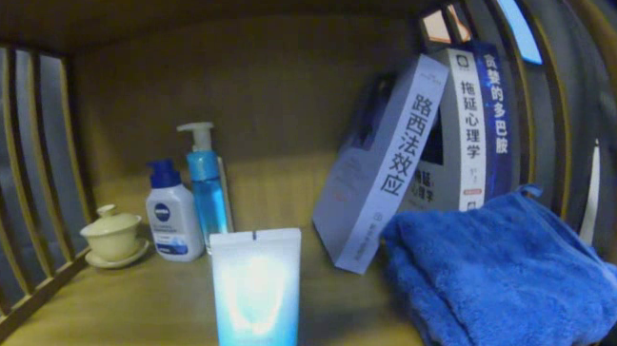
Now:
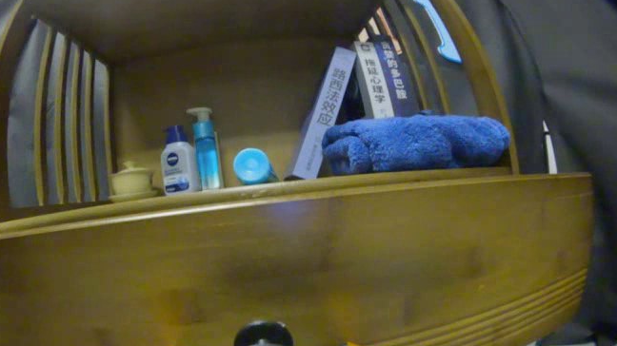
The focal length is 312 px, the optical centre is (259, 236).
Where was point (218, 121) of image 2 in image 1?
[223, 141]
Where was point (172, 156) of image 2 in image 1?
[162, 208]
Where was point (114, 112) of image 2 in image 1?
[79, 122]
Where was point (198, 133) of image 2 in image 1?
[195, 173]
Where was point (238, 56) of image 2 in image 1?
[252, 36]
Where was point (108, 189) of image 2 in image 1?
[83, 243]
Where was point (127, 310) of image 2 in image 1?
out of view
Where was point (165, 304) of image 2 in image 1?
out of view
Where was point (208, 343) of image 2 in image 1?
out of view
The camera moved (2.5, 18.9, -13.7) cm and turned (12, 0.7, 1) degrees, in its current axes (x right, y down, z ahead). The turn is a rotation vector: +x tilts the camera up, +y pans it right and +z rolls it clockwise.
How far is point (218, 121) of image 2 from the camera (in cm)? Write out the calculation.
Same point in image 1: (223, 141)
Lens distortion: too large to triangulate
Depth ≈ 56.5 cm
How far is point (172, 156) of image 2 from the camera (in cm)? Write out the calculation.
Same point in image 1: (162, 208)
Lens distortion: too large to triangulate
Depth ≈ 48.4 cm
